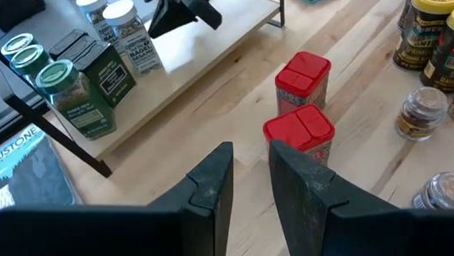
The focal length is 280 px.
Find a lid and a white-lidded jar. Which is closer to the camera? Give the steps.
Lid: at (306, 69), depth: about 33.3 cm
White-lidded jar: at (134, 46), depth: about 40.6 cm
Comparison: 33.3 < 40.6
Answer: lid
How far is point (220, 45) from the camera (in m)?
0.454
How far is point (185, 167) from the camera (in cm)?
37.4
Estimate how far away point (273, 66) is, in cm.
46.0
